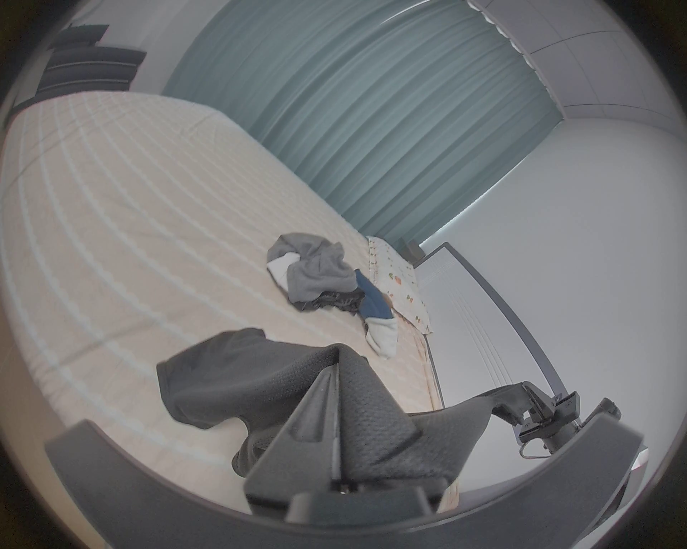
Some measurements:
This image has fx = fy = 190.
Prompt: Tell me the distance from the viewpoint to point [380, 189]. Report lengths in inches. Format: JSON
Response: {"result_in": 58.0}

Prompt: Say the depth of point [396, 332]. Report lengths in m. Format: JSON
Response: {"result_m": 0.551}

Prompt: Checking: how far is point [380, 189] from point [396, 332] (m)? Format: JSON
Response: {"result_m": 1.294}

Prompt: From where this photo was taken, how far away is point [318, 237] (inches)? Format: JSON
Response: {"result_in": 21.3}

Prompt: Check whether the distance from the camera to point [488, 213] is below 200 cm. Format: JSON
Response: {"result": true}

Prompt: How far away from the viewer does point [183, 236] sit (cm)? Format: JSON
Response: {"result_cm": 30.9}

